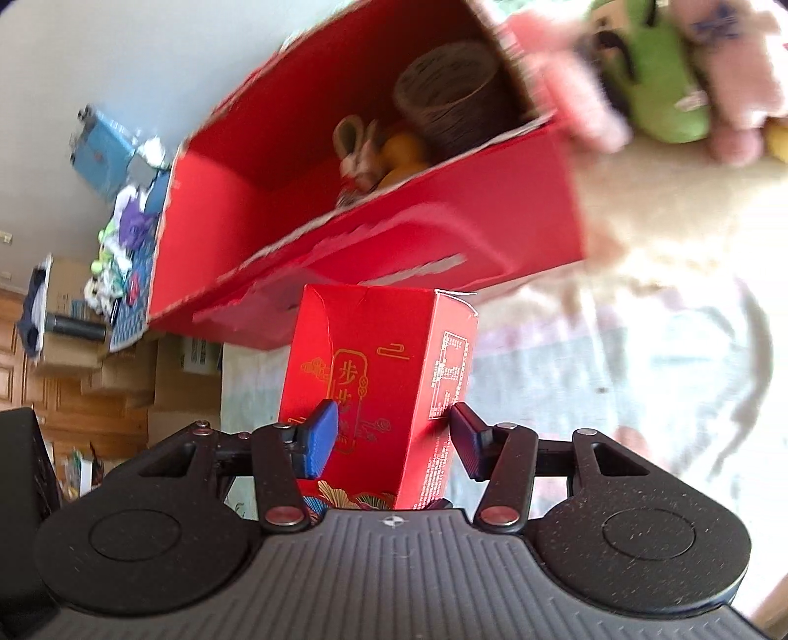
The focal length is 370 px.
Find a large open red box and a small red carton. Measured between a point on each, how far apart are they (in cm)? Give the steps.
Large open red box: at (443, 237), depth: about 14.0 cm
Small red carton: at (375, 374), depth: about 12.2 cm
Offset across the image: about 5.7 cm
Depth offset = 14.0 - 12.2 = 1.8 cm
Straight-line distance = sqrt(offset across the image^2 + depth offset^2) = sqrt(5.7^2 + 1.8^2) = 6.0 cm
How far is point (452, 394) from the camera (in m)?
0.129
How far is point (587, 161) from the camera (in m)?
0.188
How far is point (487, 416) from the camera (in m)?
0.183
